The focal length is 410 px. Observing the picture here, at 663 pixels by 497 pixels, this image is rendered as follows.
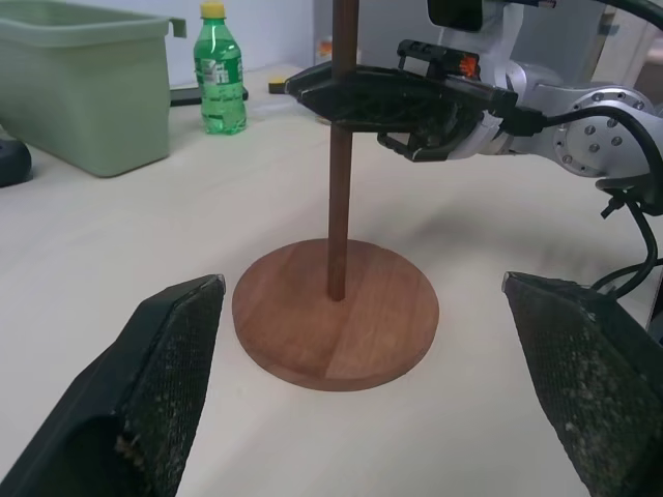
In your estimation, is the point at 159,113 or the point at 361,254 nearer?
the point at 361,254

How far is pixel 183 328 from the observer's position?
0.250ft

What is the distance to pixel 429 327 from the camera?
0.266 metres

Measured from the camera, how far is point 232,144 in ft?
1.788

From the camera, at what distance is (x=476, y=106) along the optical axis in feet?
0.742

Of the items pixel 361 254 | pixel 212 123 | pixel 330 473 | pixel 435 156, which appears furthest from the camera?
pixel 212 123

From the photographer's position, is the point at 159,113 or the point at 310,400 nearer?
the point at 310,400

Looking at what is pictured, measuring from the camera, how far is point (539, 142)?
0.922 ft

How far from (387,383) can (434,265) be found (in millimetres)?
128

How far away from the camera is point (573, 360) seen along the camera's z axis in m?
0.074

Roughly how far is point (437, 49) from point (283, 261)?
17.9cm

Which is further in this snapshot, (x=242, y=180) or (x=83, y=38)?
(x=242, y=180)

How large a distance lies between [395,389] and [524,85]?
21.2 cm

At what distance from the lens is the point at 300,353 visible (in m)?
0.243

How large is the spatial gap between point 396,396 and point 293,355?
0.063 m

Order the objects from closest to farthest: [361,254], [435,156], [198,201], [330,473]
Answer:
1. [330,473]
2. [435,156]
3. [361,254]
4. [198,201]

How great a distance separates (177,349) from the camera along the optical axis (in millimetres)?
73

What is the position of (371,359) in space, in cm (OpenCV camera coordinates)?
(2.4, 6.4, 24.2)

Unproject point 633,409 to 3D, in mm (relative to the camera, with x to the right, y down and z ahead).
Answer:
(45, 23, 60)

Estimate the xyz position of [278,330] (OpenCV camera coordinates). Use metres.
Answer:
(-0.033, 0.050, 0.257)

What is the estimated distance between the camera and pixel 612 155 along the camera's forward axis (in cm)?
26.1

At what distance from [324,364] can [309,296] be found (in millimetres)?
60

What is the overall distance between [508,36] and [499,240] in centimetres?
18.1
